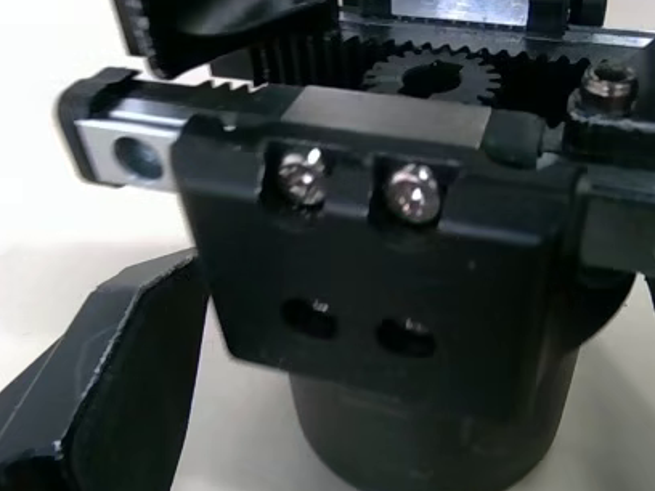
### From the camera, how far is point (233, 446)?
About 11.0 cm from the camera.

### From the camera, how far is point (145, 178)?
About 7.3 cm from the camera.

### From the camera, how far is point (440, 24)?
About 8.4 cm from the camera.

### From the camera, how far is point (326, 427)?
About 9.6 cm from the camera.

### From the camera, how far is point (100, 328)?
About 7.2 cm from the camera.

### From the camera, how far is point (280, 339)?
About 6.4 cm from the camera.

